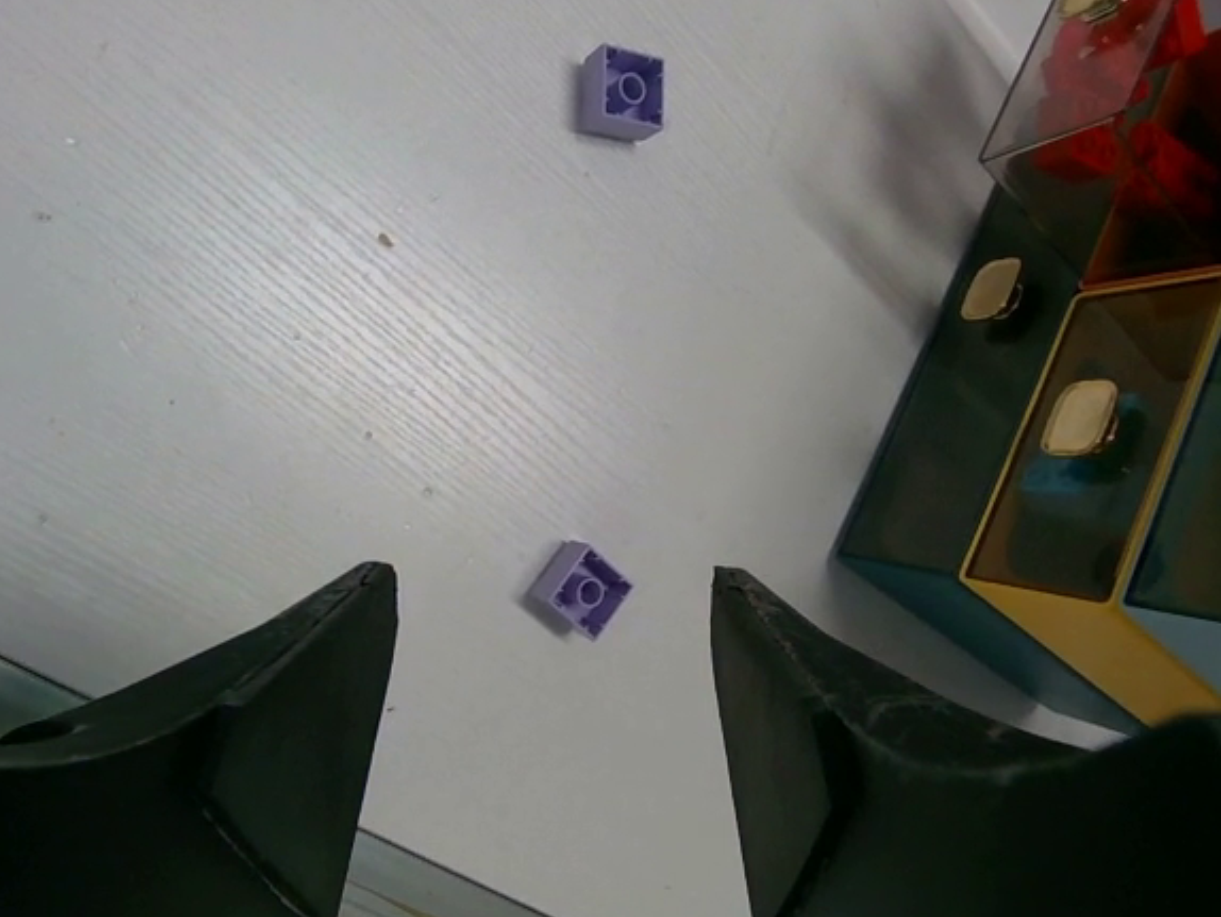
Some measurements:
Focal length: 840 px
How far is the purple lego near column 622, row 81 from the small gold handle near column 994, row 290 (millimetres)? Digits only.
230
